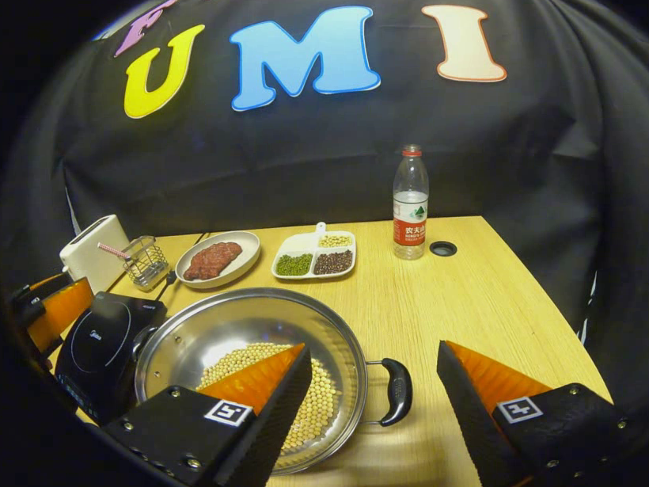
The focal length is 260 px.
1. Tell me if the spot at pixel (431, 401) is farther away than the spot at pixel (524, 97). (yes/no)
No.
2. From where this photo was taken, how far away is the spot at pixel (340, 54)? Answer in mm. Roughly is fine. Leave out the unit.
399
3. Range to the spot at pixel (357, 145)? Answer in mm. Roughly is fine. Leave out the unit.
515
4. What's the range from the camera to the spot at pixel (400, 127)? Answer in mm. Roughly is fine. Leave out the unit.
472
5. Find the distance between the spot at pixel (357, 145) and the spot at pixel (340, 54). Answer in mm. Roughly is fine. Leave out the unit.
247
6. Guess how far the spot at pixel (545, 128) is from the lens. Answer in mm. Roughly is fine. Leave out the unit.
359
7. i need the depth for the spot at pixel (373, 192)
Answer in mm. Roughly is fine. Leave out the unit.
567
